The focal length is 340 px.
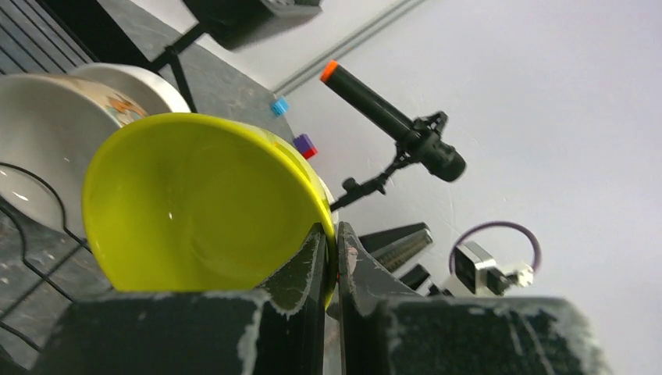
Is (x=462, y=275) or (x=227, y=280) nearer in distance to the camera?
(x=227, y=280)

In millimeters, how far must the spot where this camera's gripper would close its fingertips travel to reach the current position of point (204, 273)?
77

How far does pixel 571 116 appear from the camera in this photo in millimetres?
691

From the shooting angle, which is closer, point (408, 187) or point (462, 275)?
point (462, 275)

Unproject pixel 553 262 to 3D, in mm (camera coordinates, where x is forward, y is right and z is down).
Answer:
(682, 443, 150)

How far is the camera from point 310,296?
0.073m

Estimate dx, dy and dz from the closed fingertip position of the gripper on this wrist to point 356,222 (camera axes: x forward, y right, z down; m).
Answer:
(0.683, 0.052, 0.064)

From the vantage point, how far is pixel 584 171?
0.675m

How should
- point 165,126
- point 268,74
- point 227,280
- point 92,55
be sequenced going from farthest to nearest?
point 268,74 → point 92,55 → point 227,280 → point 165,126

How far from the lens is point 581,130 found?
0.683 m

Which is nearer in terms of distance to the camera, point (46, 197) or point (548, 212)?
point (46, 197)

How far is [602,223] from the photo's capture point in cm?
65.7

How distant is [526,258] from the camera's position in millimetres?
700

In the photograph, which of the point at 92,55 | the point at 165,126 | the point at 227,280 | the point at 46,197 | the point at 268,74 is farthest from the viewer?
the point at 268,74

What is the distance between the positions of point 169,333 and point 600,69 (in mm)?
892

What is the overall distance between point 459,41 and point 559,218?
0.451m

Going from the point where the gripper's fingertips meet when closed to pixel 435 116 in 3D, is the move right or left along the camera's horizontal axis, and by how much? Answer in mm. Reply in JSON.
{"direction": "right", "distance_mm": 140}

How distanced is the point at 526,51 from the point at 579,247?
429mm

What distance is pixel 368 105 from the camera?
460 millimetres

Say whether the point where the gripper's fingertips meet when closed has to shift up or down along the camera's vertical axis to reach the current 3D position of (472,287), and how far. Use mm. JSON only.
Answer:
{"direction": "down", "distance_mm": 83}

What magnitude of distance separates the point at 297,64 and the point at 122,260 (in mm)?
809

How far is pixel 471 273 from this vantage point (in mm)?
347

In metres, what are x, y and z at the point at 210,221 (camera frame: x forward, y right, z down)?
(0.179, -0.067, 0.018)

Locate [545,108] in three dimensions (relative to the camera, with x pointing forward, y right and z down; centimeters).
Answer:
(71.0, 44.4, -17.1)

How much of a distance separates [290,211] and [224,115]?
0.477 metres

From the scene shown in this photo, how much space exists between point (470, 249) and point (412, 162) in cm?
16.0

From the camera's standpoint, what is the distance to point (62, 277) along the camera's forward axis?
9.64 inches
